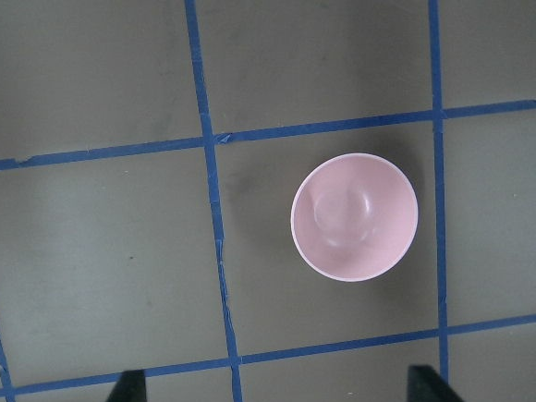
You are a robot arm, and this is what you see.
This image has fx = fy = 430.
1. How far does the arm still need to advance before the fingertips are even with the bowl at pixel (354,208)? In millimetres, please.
approx. 290 mm
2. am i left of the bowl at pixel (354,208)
yes
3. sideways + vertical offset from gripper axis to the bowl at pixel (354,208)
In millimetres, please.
right 101 mm and up 43 mm
